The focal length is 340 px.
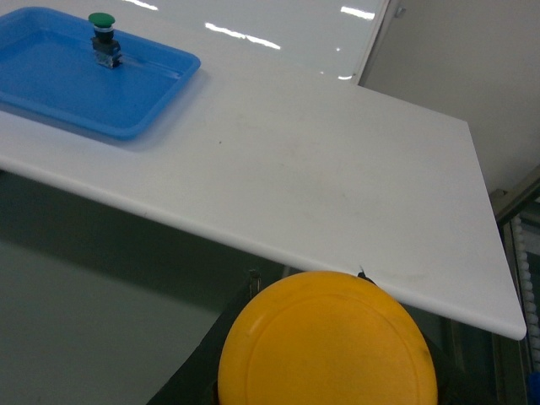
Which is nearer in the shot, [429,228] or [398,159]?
[429,228]

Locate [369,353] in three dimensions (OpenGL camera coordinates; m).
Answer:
(0.017, -0.026, -0.062)

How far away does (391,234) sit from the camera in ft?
1.536

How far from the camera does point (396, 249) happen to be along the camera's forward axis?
45.3 cm

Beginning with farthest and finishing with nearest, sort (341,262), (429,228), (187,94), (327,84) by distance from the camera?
(327,84) → (187,94) → (429,228) → (341,262)

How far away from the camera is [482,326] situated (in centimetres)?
41.6

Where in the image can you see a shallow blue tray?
[51, 93]

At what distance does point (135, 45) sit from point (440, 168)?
583mm

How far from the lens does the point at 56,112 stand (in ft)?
1.406

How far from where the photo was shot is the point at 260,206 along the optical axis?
446 mm

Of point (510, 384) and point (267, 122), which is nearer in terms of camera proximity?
point (267, 122)

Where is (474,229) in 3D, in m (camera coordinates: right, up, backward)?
(0.305, -0.027, -0.515)

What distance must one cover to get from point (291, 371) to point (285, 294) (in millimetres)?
14

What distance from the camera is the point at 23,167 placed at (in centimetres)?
40.5

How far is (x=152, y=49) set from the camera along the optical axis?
1.941 ft

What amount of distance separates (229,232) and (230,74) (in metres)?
0.368

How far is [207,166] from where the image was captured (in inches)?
18.51

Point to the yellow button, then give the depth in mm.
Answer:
(327,341), 64 mm

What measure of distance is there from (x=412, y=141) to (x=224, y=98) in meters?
0.355

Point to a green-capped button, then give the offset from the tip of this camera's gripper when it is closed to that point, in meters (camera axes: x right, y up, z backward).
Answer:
(104,34), offset (-0.277, 0.303, -0.424)
